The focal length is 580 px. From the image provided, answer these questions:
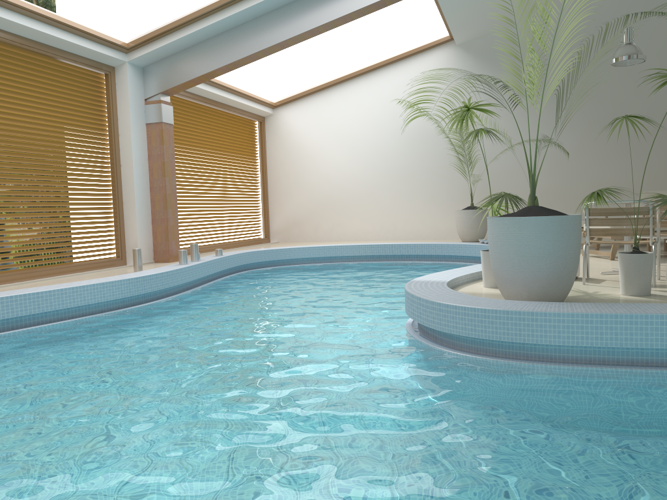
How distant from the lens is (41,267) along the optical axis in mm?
7666

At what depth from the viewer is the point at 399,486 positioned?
2070mm

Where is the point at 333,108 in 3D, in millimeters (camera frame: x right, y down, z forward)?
(-7, -3247, 13241)

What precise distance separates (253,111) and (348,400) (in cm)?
1095

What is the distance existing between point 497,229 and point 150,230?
6.45 m

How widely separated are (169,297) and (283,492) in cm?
531

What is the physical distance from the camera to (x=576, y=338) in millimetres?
3458

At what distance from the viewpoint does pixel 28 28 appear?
22.8 ft

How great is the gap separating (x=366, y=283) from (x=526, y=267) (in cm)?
384

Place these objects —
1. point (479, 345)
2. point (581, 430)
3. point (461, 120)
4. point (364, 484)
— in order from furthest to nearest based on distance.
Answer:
point (461, 120) → point (479, 345) → point (581, 430) → point (364, 484)

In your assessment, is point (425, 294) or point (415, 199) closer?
point (425, 294)

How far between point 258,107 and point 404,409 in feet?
36.2

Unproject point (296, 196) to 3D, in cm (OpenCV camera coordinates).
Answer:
(-89, -127, 1369)

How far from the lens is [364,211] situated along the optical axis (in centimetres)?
1320

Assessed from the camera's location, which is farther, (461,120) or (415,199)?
(415,199)

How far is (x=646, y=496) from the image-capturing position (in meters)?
1.94

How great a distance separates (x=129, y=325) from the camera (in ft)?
17.6

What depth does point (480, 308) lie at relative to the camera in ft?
12.2

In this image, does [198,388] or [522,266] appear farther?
[522,266]

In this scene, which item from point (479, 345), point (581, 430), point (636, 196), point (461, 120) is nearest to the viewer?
point (581, 430)

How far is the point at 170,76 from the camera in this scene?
885cm

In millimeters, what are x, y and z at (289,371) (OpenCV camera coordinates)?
(-275, 760, 3614)

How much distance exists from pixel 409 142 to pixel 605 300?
352 inches
